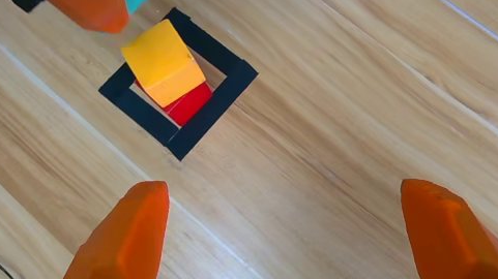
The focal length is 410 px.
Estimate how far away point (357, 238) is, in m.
0.328
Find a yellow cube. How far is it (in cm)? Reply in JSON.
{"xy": [159, 59], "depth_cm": 27.4}
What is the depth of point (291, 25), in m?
0.359
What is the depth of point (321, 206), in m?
0.333
